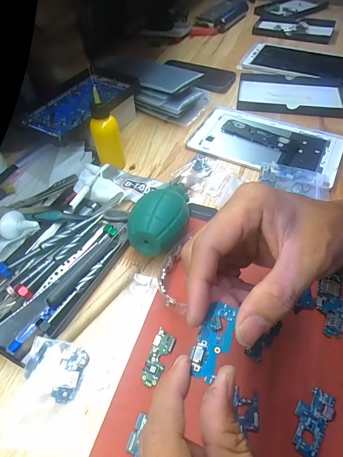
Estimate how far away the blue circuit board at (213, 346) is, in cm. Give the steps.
Edge pixels: (229, 305), (198, 378)
Actual span ≈ 4.3 cm
Span in pixels = √((229 − 198)² + (378 − 305)²) = 79 px
Focal length ≈ 280 px
Depth = focal length × actual span / span in pixels = 280 × 4.3 / 79 = 15.2 cm
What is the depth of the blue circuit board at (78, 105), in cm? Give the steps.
Edge pixels: (34, 129), (128, 77)
Actual span ≈ 16.0 cm
Span in pixels = √((128 − 34)² + (129 − 77)²) = 107 px
Depth = focal length × actual span / span in pixels = 280 × 16.0 / 107 = 41.9 cm
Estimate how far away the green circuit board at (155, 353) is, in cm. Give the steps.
Edge pixels: (168, 333), (146, 386)
Actual span ≈ 4.8 cm
Span in pixels = √((168 − 146)² + (386 − 333)²) = 57 px
Depth = focal length × actual span / span in pixels = 280 × 4.8 / 57 = 23.6 cm
